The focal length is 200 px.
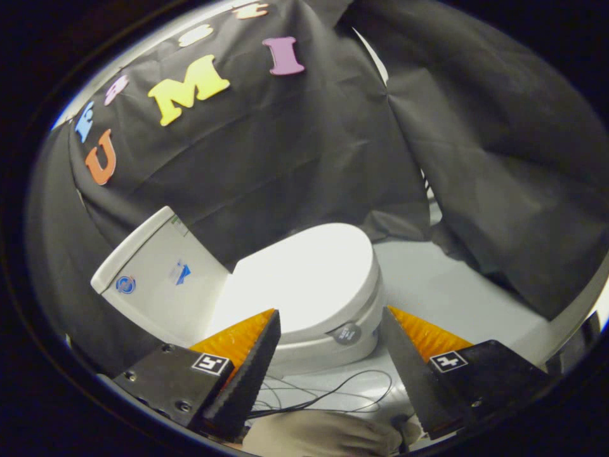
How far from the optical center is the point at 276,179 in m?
1.05

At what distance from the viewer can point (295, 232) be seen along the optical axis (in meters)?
1.24

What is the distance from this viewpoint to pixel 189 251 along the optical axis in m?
0.58

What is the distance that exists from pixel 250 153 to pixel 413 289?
1.03m

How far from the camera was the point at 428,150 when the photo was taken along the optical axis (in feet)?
1.92

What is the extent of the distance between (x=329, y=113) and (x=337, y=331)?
0.98 metres

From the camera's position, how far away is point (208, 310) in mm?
515

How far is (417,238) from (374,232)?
0.27 metres

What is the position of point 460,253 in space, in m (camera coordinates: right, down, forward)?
(0.698, 0.130, 0.717)

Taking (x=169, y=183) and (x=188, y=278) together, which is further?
(x=169, y=183)

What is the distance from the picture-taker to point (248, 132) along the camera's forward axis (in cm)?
86.7

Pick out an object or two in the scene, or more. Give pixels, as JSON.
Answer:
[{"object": "square black-and-white marker", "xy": [210, 364]}]

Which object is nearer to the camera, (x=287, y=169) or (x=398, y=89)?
(x=398, y=89)

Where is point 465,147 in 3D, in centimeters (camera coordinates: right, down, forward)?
(46.2, -28.3, 41.2)

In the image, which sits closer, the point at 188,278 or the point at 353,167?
the point at 188,278

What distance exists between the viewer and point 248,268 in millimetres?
592

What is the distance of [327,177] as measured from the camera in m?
1.08

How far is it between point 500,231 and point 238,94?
119.1 cm
